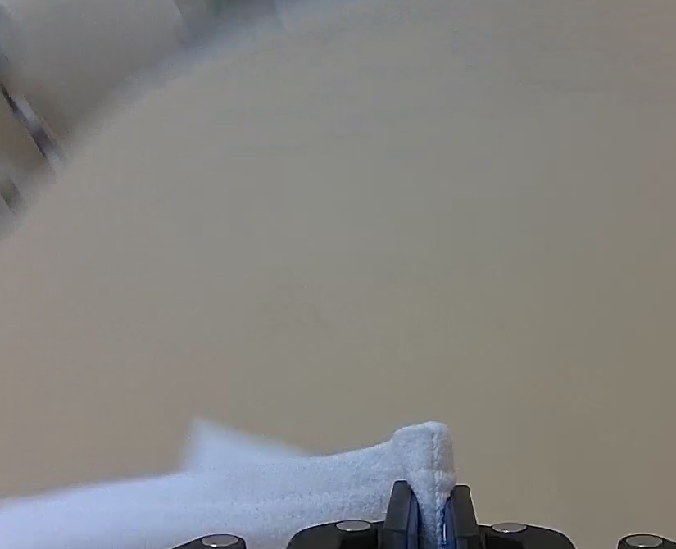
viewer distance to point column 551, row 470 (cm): 21.3
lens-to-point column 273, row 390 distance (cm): 31.9
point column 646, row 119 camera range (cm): 38.7
